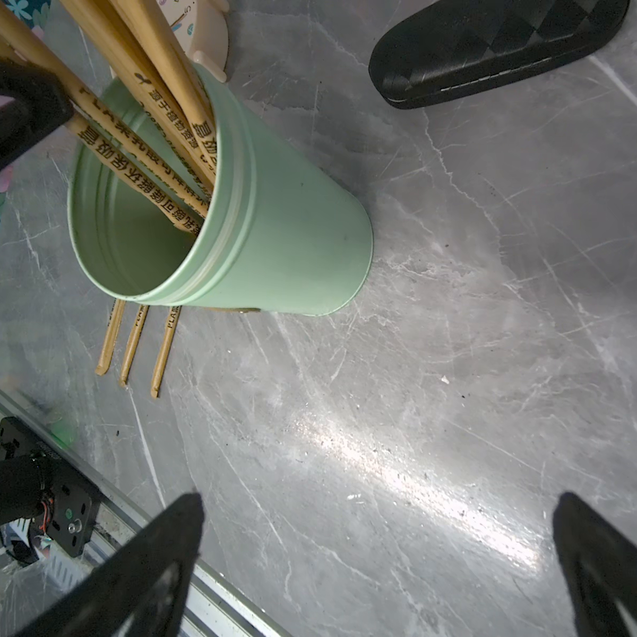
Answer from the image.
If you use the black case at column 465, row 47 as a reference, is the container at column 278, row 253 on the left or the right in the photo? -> left
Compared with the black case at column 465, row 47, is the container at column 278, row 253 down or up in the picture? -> down
